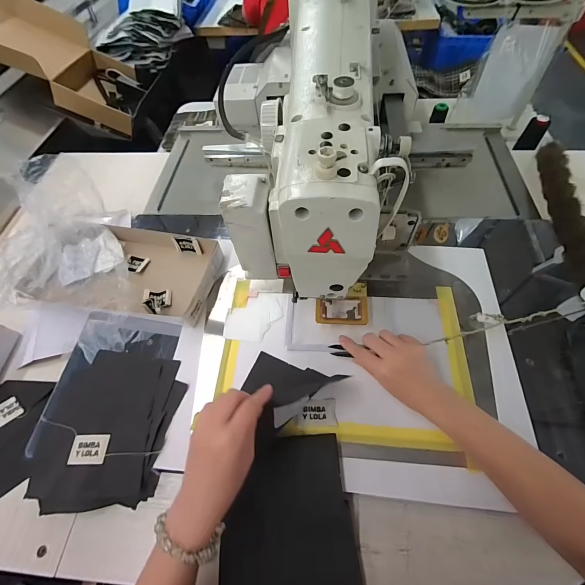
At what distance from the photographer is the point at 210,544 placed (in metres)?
0.298

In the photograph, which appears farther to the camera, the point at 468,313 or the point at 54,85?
the point at 54,85

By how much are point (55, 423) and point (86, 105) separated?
1.198 meters

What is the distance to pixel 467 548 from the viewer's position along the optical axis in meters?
0.357

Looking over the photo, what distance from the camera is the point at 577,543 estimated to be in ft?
0.967

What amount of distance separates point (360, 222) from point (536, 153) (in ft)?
2.275

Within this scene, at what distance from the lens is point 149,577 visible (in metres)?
0.292

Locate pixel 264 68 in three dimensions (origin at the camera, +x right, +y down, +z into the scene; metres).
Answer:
(-0.074, -0.601, 0.821)

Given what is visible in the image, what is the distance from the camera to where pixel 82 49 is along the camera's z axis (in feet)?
3.941

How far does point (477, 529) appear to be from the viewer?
0.365 metres

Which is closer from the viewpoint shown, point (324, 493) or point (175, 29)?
point (324, 493)

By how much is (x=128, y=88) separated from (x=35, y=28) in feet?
1.021

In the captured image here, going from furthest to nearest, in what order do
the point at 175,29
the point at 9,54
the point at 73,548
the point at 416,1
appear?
the point at 416,1
the point at 175,29
the point at 9,54
the point at 73,548

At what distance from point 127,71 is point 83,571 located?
1.587 meters

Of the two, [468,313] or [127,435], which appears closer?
[127,435]

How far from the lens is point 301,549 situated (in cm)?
33.5

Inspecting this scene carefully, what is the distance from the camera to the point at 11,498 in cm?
40.0

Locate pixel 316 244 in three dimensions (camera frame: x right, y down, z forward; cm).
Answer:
(2.5, -4.9, 31.4)

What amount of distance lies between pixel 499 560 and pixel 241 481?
0.305m

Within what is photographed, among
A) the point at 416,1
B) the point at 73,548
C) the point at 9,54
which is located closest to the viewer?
the point at 73,548

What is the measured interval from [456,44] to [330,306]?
5.979 ft

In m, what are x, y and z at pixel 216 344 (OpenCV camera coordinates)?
(-0.122, 0.084, 0.493)

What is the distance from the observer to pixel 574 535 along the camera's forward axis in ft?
0.974
